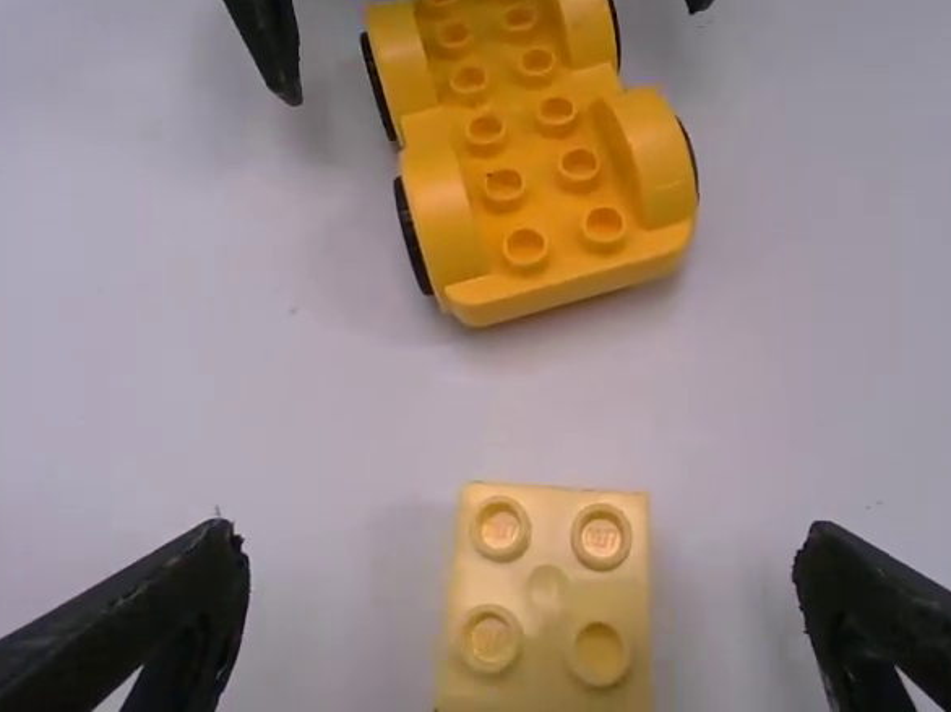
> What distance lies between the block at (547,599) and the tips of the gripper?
0.8 centimetres
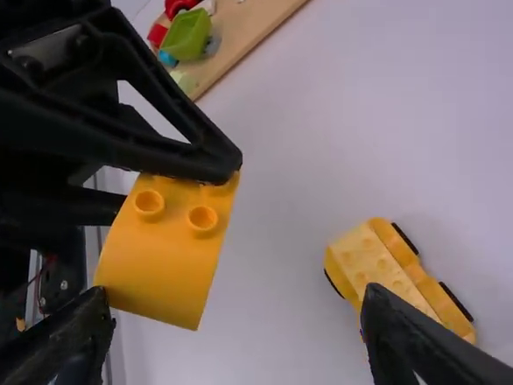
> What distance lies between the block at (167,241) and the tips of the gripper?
2.6 centimetres
